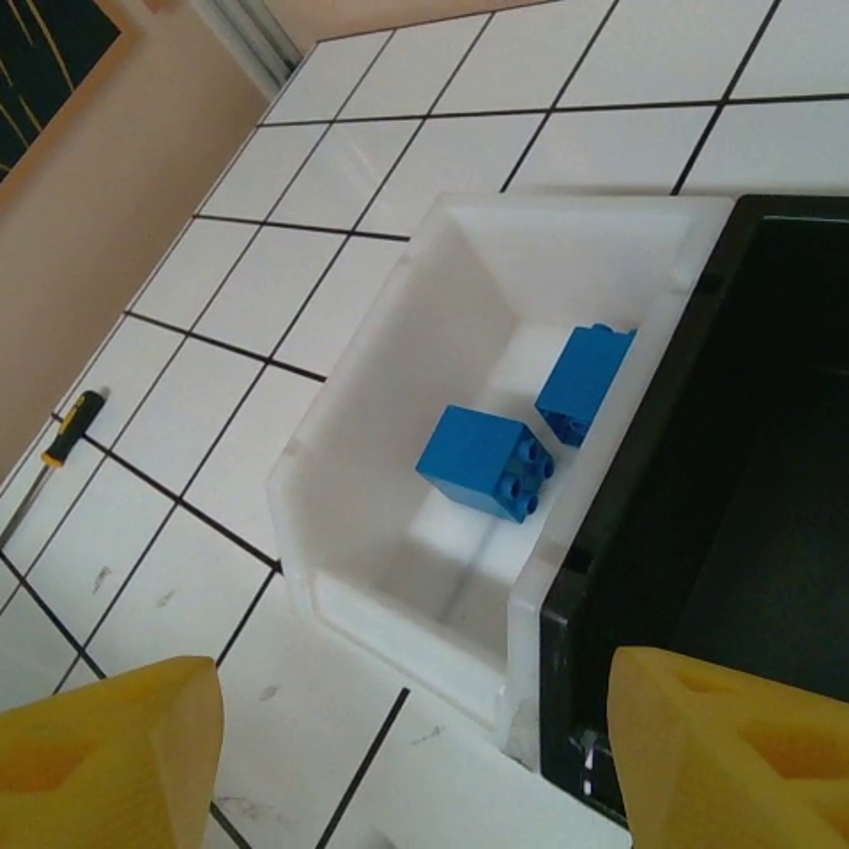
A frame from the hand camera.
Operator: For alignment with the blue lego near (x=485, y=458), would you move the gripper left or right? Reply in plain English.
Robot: Confirmed: right.
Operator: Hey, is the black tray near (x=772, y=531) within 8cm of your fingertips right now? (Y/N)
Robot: N
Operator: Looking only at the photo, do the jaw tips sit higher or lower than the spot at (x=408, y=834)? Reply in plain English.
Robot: The jaw tips are higher in the photo.
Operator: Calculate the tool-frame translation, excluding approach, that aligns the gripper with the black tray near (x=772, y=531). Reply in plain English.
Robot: Go 12.3cm right and 6.1cm down.
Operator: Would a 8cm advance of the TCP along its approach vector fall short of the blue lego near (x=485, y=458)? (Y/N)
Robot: Y
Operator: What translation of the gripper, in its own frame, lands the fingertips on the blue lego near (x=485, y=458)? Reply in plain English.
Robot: Move 3.2cm right, 5.8cm down and 17.0cm forward.
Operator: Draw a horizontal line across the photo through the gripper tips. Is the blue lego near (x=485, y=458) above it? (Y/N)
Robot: Y.
